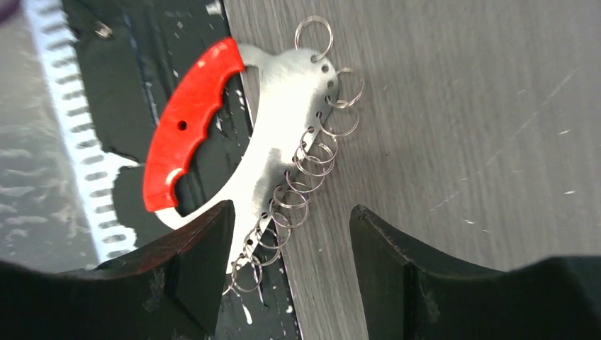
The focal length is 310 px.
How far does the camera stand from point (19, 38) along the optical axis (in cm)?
20.0

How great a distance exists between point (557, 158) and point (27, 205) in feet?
1.11

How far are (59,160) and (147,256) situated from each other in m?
0.17

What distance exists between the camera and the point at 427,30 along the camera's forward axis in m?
0.17

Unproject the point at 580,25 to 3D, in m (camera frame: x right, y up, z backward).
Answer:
(0.152, 0.079, -0.163)

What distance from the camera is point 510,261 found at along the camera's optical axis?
0.595 feet

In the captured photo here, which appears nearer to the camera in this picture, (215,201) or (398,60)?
(398,60)

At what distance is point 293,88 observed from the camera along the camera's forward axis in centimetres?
18.4

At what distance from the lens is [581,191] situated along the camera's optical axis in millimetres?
172

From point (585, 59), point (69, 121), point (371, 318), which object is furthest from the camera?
point (69, 121)

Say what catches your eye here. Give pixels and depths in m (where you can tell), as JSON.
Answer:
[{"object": "black strip", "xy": [135, 49], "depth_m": 0.191}, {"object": "keyring", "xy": [279, 113]}]

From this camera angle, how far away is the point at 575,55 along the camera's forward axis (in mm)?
165

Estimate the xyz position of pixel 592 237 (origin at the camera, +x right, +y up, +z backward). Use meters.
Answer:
(0.170, -0.037, -0.174)

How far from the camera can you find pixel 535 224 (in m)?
0.18

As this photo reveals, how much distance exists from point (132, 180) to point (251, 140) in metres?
0.09

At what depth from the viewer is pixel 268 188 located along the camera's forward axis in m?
0.19

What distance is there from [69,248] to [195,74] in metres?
0.15

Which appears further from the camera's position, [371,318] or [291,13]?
[291,13]
